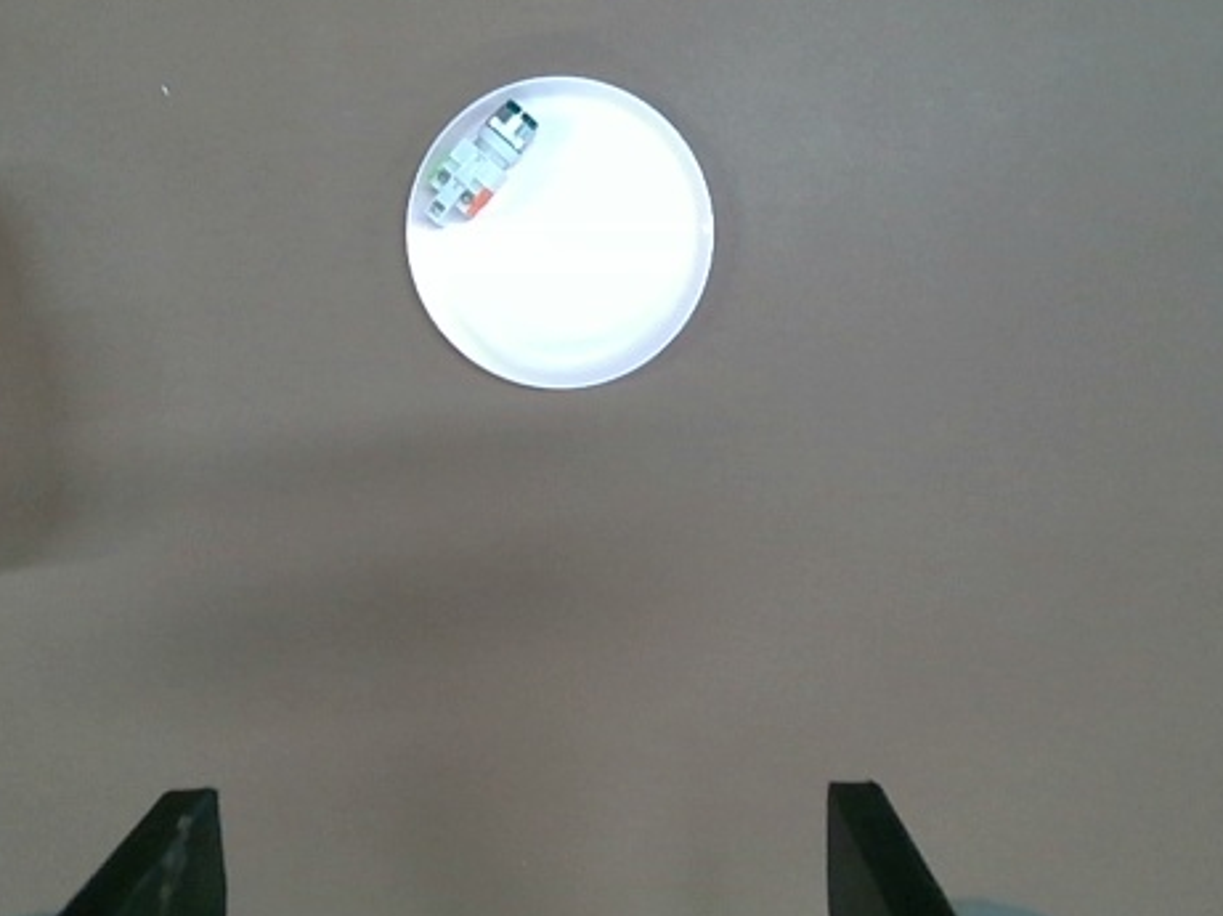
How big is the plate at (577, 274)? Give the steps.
True size ≈ 18.4 cm
Edges: (559, 78), (559, 386)
Size in pixels = 386 − 78 = 308 px
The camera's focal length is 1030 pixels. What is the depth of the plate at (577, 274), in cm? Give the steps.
Depth = focal length × true size ÷ size in pixels = 1030 × 18.4 ÷ 308 = 61.5 cm
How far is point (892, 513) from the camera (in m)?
0.658
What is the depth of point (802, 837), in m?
0.696
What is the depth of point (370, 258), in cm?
63.8
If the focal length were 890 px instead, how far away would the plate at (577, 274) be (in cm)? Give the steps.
Depth = focal length × true size ÷ size in pixels = 890 × 18.4 ÷ 308 = 53.2 cm
